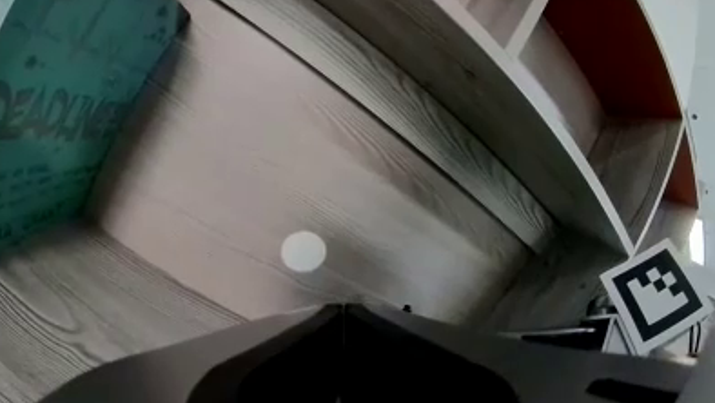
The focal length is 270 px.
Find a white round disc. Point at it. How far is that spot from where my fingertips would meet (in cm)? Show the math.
Where the fingertips would meet: at (360, 302), depth ≈ 11.0 cm
White round disc: at (303, 251), depth ≈ 29.5 cm
Ahead = object depth − fingertip depth = 29.5 − 11.0 = 18.5 cm
Right of the fingertips ≈ -5.0 cm
Down from the fingertips ≈ 2.9 cm
Straight-line distance = √(ahead² + right² + down²) = √(18.5² + (-5.0)² + 2.9²) = 19.4 cm
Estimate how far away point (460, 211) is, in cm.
31.8
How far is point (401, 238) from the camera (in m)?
0.312
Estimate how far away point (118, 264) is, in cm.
23.2
